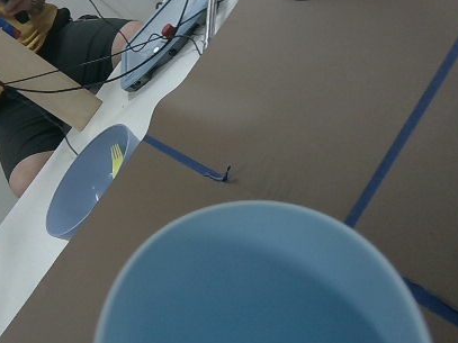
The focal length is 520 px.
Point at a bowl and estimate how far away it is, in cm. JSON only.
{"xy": [89, 177], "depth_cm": 86.8}
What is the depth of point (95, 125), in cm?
121.2
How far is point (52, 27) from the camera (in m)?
1.611
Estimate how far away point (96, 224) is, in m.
0.661
